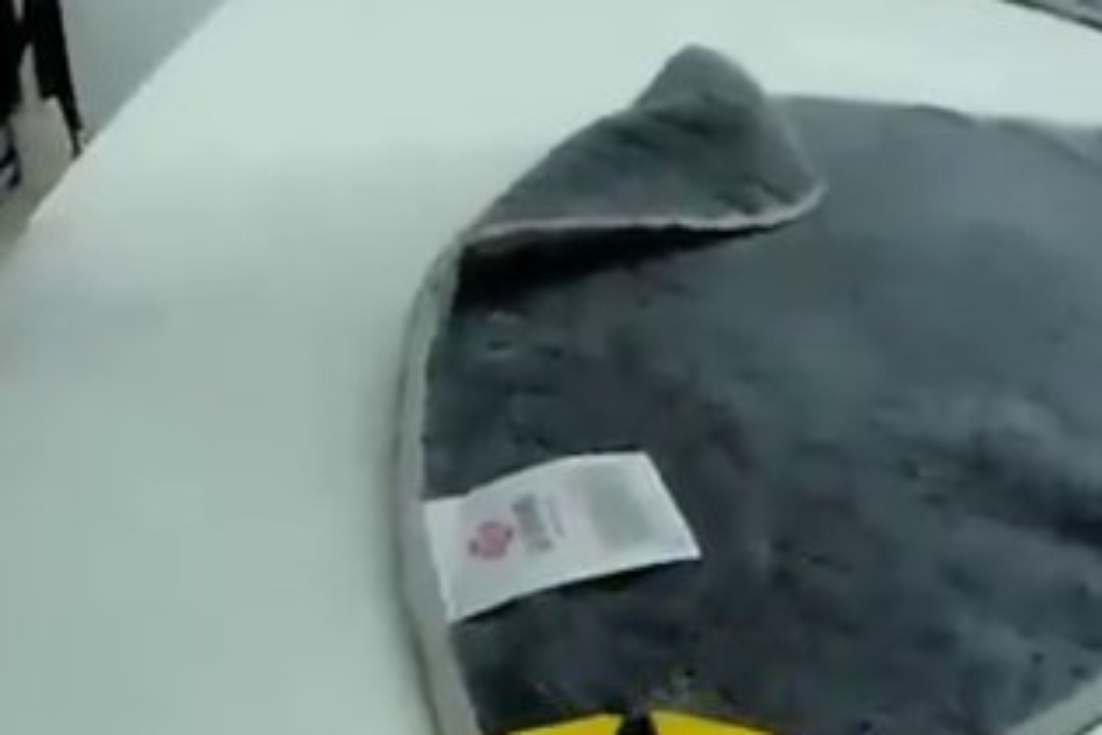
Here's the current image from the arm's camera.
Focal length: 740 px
Moving the grey towel located at 998,400 toward the white tag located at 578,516: is that a move to the left or to the right in this view?
left
Taking the white tag as the starting point, is the grey towel located at 998,400 up or down in the frame?
up
